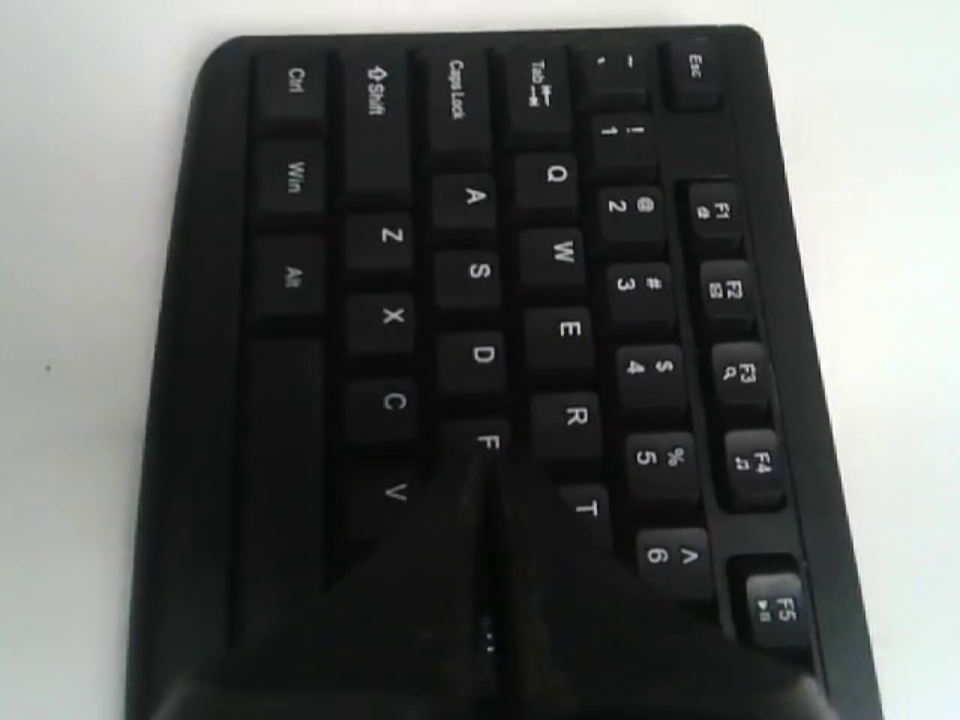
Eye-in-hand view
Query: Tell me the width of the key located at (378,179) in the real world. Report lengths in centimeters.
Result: 1.4 centimeters
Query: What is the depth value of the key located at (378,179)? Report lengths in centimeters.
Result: 16.8 centimeters
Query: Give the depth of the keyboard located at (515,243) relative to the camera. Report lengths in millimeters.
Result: 166 millimeters
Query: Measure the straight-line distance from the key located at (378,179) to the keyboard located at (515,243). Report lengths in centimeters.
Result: 3.4 centimeters
